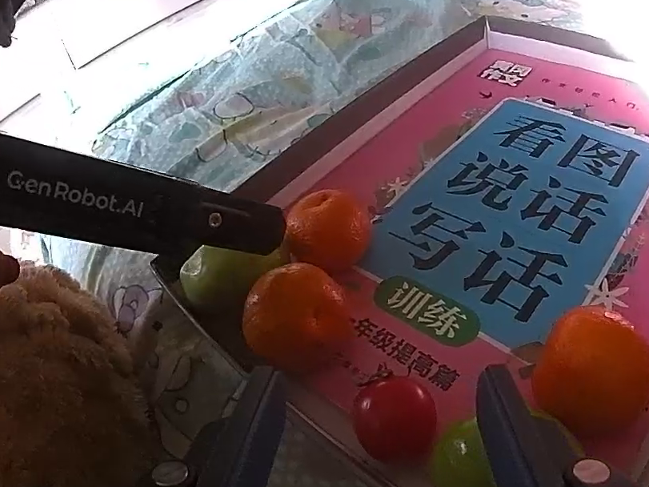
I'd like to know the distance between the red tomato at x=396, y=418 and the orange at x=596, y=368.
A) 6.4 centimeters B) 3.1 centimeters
A)
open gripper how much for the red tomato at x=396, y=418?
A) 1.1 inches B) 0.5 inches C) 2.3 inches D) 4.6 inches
A)
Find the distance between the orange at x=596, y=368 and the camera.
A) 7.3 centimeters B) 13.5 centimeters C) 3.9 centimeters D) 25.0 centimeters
B)
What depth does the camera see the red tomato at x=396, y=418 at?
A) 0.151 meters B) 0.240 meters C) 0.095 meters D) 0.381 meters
A)
